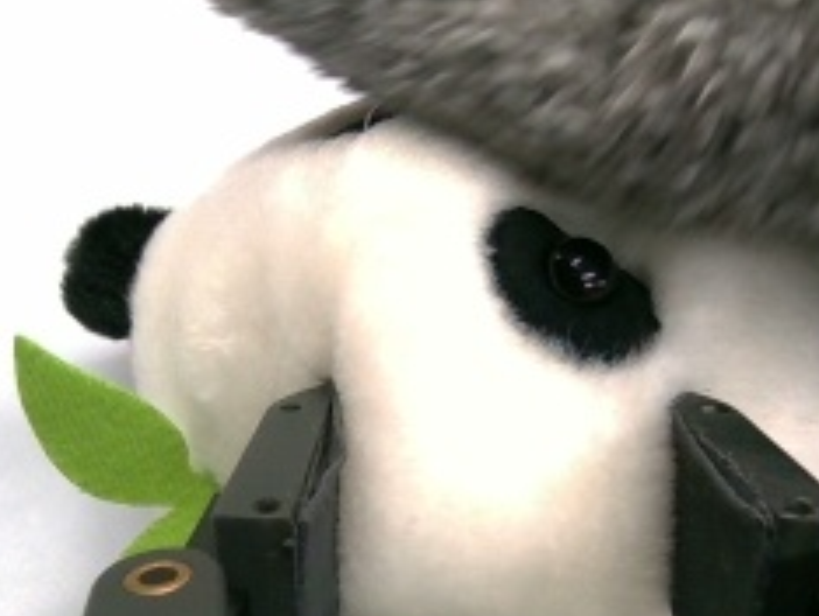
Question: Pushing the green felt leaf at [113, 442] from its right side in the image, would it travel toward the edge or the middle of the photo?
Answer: the edge

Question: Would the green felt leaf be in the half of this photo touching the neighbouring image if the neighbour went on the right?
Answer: no

